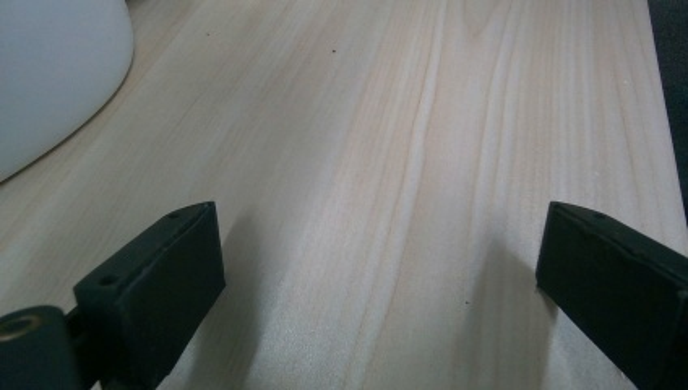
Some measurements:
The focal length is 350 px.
### distance camera the point at (391, 199)
No need to be exact.
11 cm

### Distance of the point at (23, 73) from camera < 4.3 cm?
no

### Estimate the camera's range to the point at (528, 54). No need to be exact.
14 cm

### Compute the depth of the point at (270, 106) in camera coordinates. No need to be exact.
13 cm

### I want to know how far the point at (270, 106) is from the point at (23, 73). No need to be exact.
7 cm

### Let me know how far beyond the point at (292, 333) the point at (67, 145) sits along the viewing direction. No need to be exact.
3 cm

